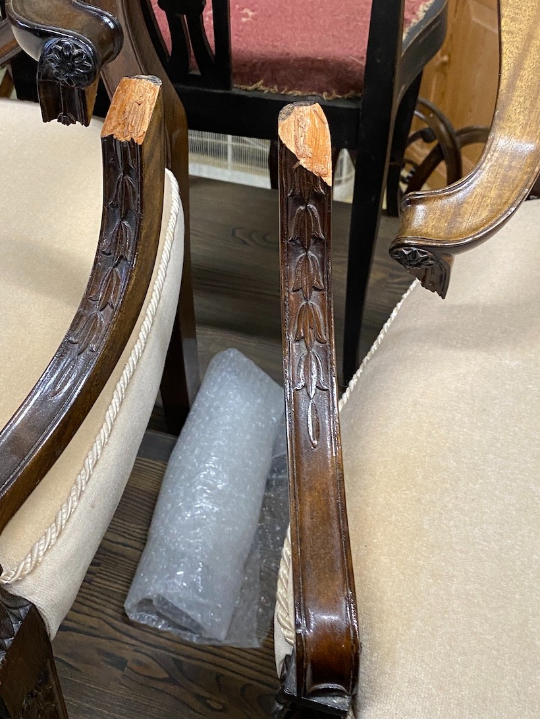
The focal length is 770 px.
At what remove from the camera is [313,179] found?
1.43 ft

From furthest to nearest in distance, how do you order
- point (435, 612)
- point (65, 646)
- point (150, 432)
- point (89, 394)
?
point (150, 432) → point (65, 646) → point (89, 394) → point (435, 612)

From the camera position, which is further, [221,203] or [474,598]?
[221,203]

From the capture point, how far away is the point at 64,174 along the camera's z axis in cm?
68

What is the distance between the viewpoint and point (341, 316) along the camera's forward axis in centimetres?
127

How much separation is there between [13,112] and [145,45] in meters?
0.16

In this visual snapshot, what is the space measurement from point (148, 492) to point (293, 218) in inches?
25.3

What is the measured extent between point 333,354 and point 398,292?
87 centimetres

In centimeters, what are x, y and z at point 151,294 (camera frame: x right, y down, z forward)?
(-10, -5, 62)

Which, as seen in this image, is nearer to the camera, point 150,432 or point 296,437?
point 296,437

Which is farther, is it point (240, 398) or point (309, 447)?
point (240, 398)

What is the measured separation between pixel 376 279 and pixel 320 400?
92 cm

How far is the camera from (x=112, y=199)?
0.52 metres

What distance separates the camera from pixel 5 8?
1.83 ft

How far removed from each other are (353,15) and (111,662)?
832 mm

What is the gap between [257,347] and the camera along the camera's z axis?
4.00 ft

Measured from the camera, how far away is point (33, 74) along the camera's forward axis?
0.95 metres

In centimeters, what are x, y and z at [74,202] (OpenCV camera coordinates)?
(-17, -14, 66)

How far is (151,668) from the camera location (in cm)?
88

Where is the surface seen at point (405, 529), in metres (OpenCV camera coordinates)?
(0.08, 0.09, 0.45)

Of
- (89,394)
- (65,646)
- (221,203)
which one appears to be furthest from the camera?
(221,203)

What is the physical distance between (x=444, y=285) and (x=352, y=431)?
0.38ft

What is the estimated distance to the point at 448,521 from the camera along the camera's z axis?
1.48 feet
